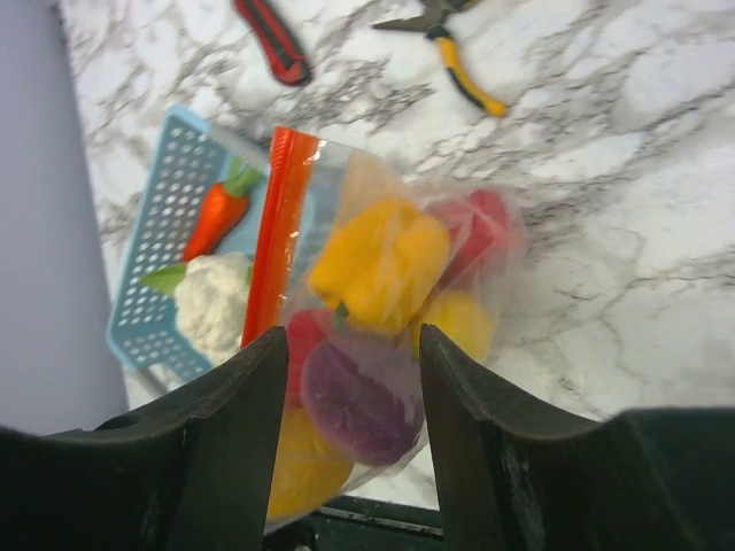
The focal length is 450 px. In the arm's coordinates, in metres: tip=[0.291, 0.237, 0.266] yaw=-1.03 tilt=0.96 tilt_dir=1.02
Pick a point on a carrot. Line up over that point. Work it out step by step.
Carrot: at (225, 203)
Going straight down, the gripper lands at: (533, 285)
Gap right in the picture ~ -0.301 m
Gap up in the picture ~ 0.081 m
Picture right, in the arm's axes = (cos(yaw), sin(yaw)) = (cos(-1.03), sin(-1.03)) = (0.515, -0.857)
Picture up, in the arm's axes = (-sin(yaw), cos(yaw)) = (0.857, 0.515)
Move = gap right * picture right + gap up * picture up = -0.301 * (0.515, -0.857) + 0.081 * (0.857, 0.515) = (-0.086, 0.300) m
Target = tip + move = (0.291, 0.237) + (-0.086, 0.300) = (0.205, 0.537) m
Distance to move = sqrt((-0.086)**2 + 0.300**2) = 0.312 m
Already lined up (within 0.02 m)? 0.312 >= 0.02, so no
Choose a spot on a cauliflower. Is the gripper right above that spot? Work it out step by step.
Cauliflower: at (210, 295)
Going straight down, the gripper lands at: (533, 285)
Gap right in the picture ~ -0.282 m
Gap up in the picture ~ -0.011 m
Picture right, in the arm's axes = (cos(yaw), sin(yaw)) = (cos(-1.03), sin(-1.03)) = (0.515, -0.857)
Picture up, in the arm's axes = (-sin(yaw), cos(yaw)) = (0.857, 0.515)
Move = gap right * picture right + gap up * picture up = -0.282 * (0.515, -0.857) + (-0.011) * (0.857, 0.515) = (-0.155, 0.236) m
Target = tip + move = (0.291, 0.237) + (-0.155, 0.236) = (0.136, 0.473) m
Distance to move = sqrt((-0.155)**2 + 0.236**2) = 0.282 m
Lined up (within 0.02 m)? 0.282 >= 0.02, so no
